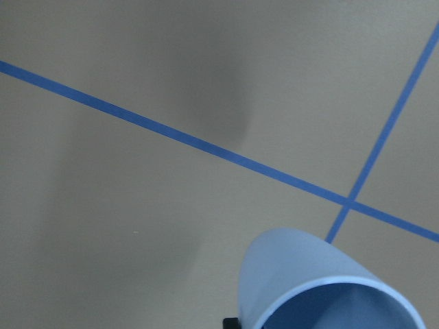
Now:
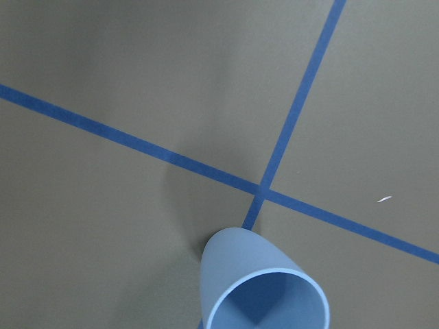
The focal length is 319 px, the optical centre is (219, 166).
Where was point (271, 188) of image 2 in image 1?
[356, 200]
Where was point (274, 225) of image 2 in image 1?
[357, 229]
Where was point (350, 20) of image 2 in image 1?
[435, 65]
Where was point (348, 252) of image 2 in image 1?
[414, 251]
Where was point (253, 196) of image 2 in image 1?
[343, 206]
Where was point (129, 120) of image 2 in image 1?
[253, 149]
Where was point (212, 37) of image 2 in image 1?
[322, 83]
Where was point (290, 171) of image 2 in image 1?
[374, 187]
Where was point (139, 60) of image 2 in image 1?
[263, 103]
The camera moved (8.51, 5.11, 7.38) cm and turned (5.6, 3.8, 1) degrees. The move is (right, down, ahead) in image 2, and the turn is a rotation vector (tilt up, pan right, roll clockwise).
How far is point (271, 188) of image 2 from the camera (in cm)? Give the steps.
Same point in image 1: (356, 200)
Lens distortion: small
With the camera's turn undone = (356, 200) rotated by (-5.6, -3.8, -1) degrees = (334, 228)
Parallax in x = 334 - 271 = 63 px
Pixels from centre = 334 - 219 = 115 px
Depth = (focal length * move right - pixels from centre * move ahead) / parallax = (319 * 8.51 - 115 * 7.38) / 63 = (2714.69 - 848.7) / 63 = 1865.99 / 63 = 29.6 cm
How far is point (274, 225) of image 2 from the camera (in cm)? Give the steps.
Same point in image 1: (357, 229)
Lens distortion: small
With the camera's turn undone = (357, 229) rotated by (-5.6, -3.8, -1) degrees = (337, 258)
Parallax in x = 337 - 274 = 63 px
Pixels from centre = 337 - 219 = 118 px
Depth = (focal length * move right - pixels from centre * move ahead) / parallax = (319 * 8.51 - 118 * 7.38) / 63 = (2714.69 - 870.84) / 63 = 1843.85 / 63 = 29.3 cm
